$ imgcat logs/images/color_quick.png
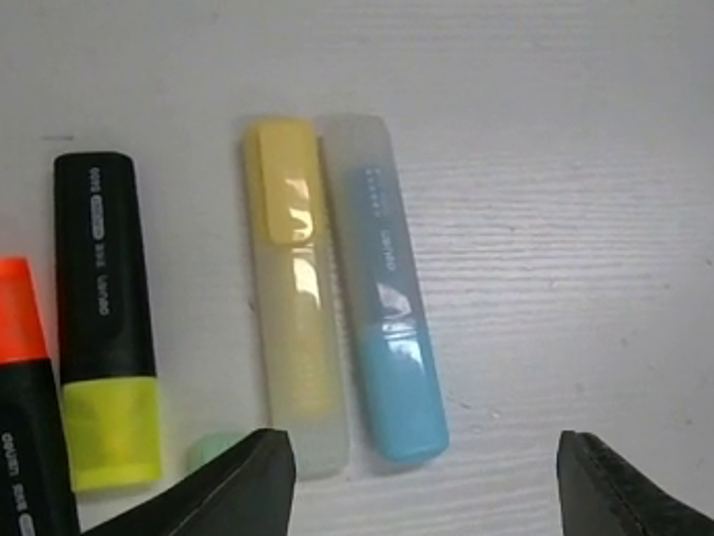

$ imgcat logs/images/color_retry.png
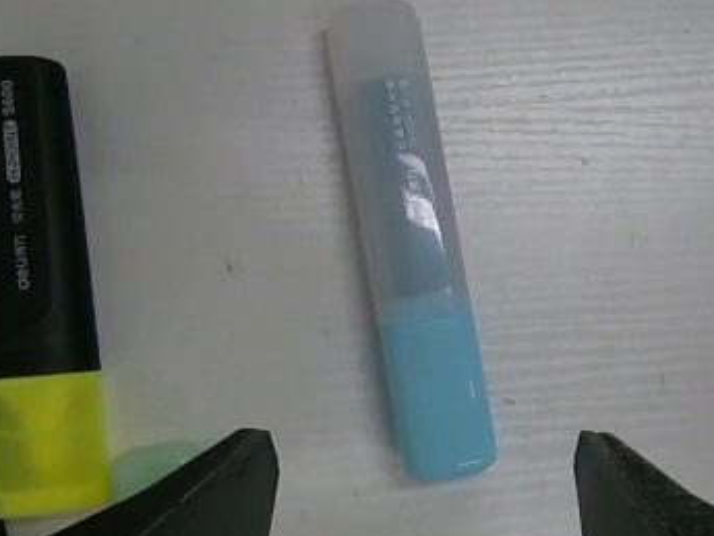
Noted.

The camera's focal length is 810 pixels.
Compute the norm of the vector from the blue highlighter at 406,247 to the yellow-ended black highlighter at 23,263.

3.4 in

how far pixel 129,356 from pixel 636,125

5.7 in

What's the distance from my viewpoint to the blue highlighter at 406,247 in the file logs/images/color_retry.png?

7.8 in

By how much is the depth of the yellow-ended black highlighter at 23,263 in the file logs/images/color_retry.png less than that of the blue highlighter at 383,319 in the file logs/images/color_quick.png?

2.9 in

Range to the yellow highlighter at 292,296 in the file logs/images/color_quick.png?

10.5 in

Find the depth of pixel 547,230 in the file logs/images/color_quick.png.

11.6 in

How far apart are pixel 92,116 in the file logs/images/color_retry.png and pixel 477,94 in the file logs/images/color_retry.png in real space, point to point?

3.8 in

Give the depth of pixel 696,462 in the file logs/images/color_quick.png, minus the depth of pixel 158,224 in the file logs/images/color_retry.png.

2.9 in

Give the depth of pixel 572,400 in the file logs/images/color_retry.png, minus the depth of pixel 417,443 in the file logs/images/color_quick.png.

-1.8 in

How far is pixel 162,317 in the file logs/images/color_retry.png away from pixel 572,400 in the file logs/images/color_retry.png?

4.2 in

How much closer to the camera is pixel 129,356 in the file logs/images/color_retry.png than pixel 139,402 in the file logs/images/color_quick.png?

1.8 in

